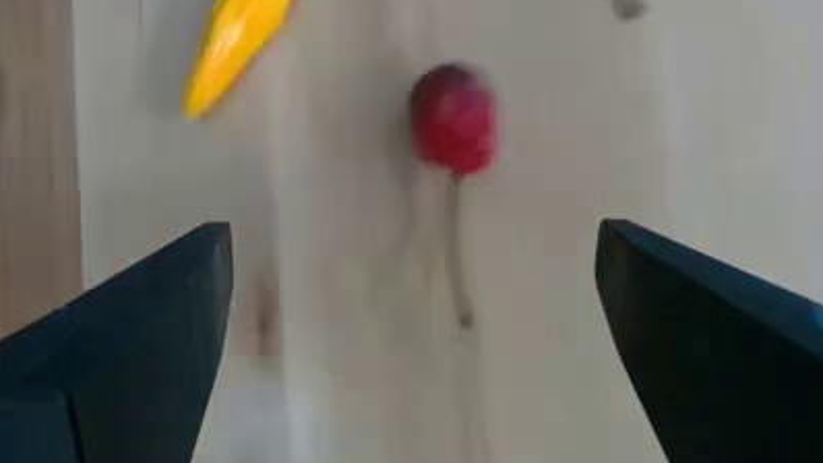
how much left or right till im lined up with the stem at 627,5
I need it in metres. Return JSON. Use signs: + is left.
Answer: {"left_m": -0.051}
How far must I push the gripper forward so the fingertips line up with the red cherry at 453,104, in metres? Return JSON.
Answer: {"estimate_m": 0.036}
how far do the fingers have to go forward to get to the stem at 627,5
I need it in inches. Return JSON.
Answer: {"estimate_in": 2.4}
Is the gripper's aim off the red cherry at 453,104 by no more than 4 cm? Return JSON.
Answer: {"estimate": true}
